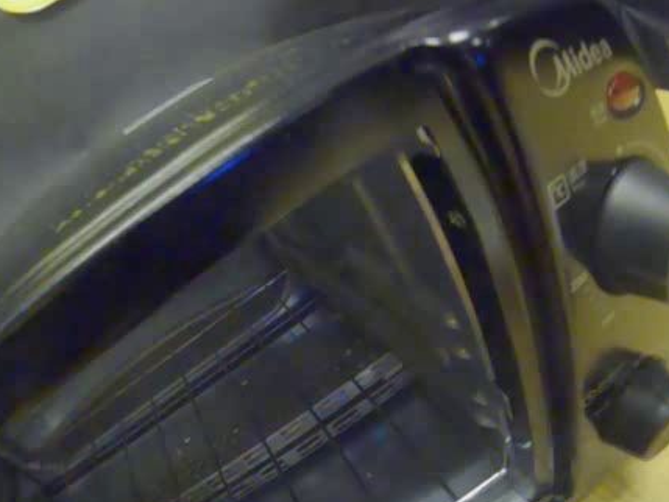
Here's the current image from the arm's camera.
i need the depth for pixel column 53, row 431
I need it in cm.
The depth is 26.7 centimeters.
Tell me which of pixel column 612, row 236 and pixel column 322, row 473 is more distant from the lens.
Pixel column 322, row 473 is deeper.
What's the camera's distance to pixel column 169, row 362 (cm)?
Its depth is about 29.5 centimeters.
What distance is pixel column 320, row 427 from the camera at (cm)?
The camera is 22.0 centimeters from pixel column 320, row 427.
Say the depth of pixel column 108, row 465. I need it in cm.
Approximately 24.3 centimeters.
